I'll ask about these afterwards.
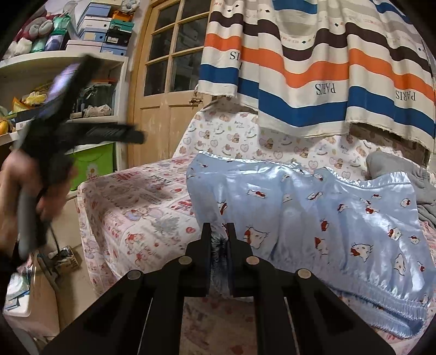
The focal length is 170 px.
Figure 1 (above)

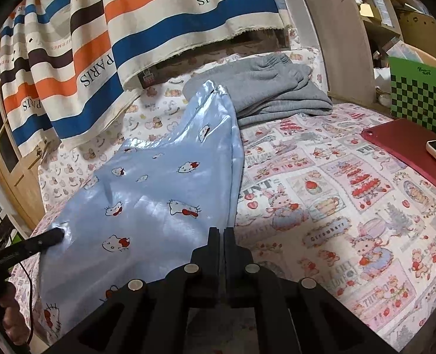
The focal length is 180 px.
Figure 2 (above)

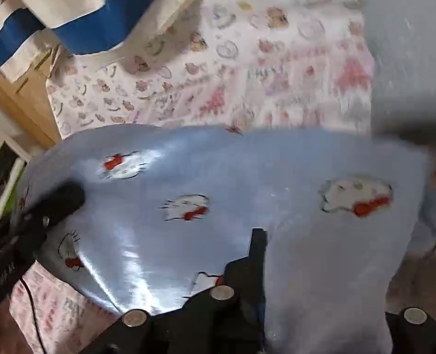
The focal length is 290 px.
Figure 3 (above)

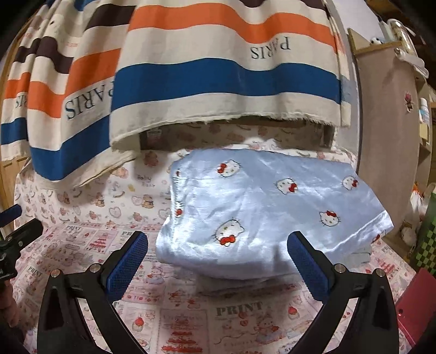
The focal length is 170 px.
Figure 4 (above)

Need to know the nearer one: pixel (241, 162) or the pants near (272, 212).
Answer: pants near (272, 212)
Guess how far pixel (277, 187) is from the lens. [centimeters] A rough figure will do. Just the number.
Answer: 20
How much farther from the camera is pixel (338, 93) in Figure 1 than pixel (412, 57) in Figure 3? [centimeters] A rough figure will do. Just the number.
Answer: 23
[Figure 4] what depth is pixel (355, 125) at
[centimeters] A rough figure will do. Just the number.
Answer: 35
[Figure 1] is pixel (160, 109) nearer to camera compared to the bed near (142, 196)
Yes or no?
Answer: no
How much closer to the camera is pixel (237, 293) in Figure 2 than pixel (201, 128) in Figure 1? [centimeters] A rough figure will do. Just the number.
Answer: 61
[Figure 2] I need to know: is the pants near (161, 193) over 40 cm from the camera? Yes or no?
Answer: no
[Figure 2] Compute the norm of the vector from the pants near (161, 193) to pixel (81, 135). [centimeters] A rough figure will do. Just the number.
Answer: 40
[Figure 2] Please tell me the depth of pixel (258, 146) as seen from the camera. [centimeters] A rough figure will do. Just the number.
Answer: 24
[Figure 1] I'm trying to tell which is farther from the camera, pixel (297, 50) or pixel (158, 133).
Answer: pixel (158, 133)
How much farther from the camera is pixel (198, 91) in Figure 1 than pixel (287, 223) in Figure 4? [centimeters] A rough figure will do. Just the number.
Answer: 37
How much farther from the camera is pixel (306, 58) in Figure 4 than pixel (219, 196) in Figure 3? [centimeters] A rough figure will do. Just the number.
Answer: 7
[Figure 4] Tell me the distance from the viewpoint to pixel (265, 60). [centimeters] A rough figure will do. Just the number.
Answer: 30
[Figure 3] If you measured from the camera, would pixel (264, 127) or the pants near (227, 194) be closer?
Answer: pants near (227, 194)
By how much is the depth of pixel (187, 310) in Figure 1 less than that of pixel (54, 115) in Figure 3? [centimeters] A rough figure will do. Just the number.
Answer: 54
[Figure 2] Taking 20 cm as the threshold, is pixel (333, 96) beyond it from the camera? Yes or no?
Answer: yes
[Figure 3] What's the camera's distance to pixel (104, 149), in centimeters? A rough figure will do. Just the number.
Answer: 21
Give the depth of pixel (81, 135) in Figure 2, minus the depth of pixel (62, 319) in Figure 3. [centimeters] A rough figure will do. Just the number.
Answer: 10
